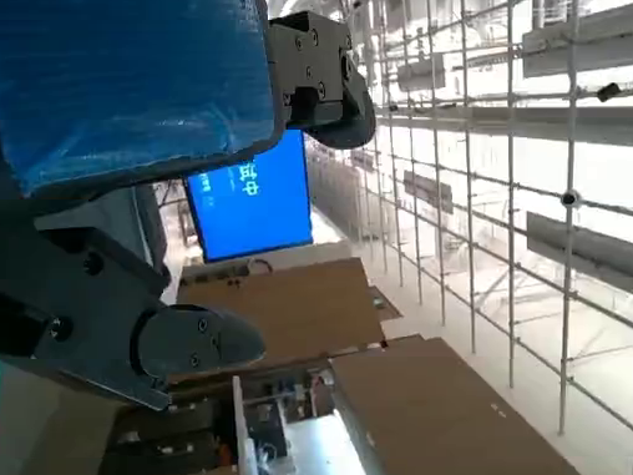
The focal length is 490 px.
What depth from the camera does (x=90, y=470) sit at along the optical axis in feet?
8.022

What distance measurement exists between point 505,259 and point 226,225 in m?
2.597

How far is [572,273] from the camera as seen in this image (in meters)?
2.989

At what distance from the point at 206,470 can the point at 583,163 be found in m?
2.591

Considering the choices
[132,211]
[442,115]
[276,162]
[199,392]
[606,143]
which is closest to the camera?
[132,211]

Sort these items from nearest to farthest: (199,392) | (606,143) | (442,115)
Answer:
(606,143) < (199,392) < (442,115)

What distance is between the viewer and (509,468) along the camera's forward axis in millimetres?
2300

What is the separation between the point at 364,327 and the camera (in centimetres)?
350.1

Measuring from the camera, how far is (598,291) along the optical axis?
291.0cm

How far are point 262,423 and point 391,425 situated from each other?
0.836 meters

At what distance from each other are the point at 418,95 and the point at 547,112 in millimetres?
1500

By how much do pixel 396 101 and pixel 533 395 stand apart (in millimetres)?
2680

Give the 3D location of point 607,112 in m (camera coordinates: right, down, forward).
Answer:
(1.399, -0.601, 2.436)

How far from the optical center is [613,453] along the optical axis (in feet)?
8.177

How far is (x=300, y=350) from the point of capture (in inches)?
131.68

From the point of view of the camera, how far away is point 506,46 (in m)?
3.123

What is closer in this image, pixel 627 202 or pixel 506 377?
pixel 627 202

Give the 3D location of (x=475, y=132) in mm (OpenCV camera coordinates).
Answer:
(1109, -734, 3506)

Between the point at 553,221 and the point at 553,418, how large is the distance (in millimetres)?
1131

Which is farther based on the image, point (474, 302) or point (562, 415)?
point (474, 302)

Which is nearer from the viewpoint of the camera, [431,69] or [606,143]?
[606,143]

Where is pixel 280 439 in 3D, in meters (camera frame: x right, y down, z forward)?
(-0.216, 1.211, 2.905)

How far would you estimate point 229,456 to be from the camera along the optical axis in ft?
8.295
